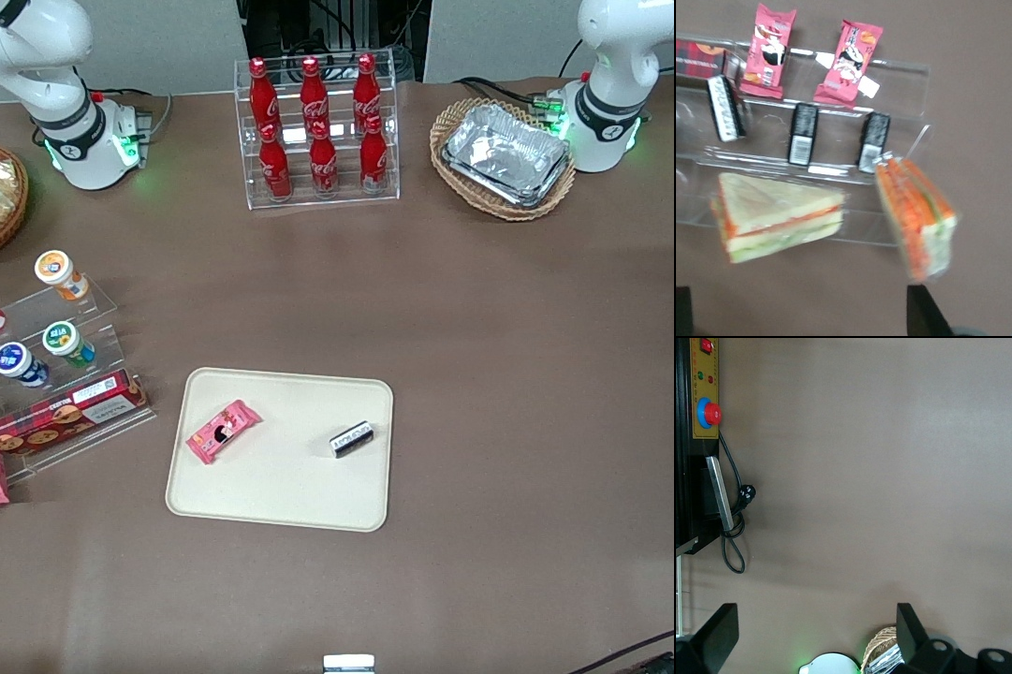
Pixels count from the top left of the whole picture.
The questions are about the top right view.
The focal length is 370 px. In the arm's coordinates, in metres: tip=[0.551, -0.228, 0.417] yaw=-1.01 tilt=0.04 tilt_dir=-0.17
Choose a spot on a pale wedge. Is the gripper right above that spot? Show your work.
Pale wedge: pixel (779, 217)
Where the gripper would land: (812, 188)
Offset right in the image ≈ -0.030 m
Offset up in the image ≈ -0.016 m
Image right, in the arm's axes = (cos(yaw), sin(yaw)) = (cos(-1.01), sin(-1.01)) = (0.532, -0.847)
Image up, in the arm's axes = (-sin(yaw), cos(yaw)) = (0.847, 0.532)
Move = offset right × image right + offset up × image up = -0.030 × (0.532, -0.847) + (-0.016) × (0.847, 0.532) = (-0.030, 0.017) m
Target = tip + move = (0.551, -0.228) + (-0.030, 0.017) = (0.521, -0.211) m
Distance to move = √((-0.030)² + 0.017²) = 0.034 m
Lined up (within 0.02 m)? 0.034 ≥ 0.02, so no
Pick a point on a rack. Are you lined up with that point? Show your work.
Rack: pixel (831, 157)
Where the gripper would land: (812, 188)
Offset right in the image ≈ 0.029 m
Offset up in the image ≈ 0.021 m
Image right, in the arm's axes = (cos(yaw), sin(yaw)) = (cos(-1.01), sin(-1.01)) = (0.532, -0.847)
Image up, in the arm's axes = (-sin(yaw), cos(yaw)) = (0.847, 0.532)
Move = offset right × image right + offset up × image up = 0.029 × (0.532, -0.847) + 0.021 × (0.847, 0.532) = (0.033, -0.013) m
Target = tip + move = (0.551, -0.228) + (0.033, -0.013) = (0.584, -0.241) m
Distance to move = √(0.033² + (-0.013)²) = 0.035 m
Lined up (within 0.02 m)? 0.035 ≥ 0.02, so no
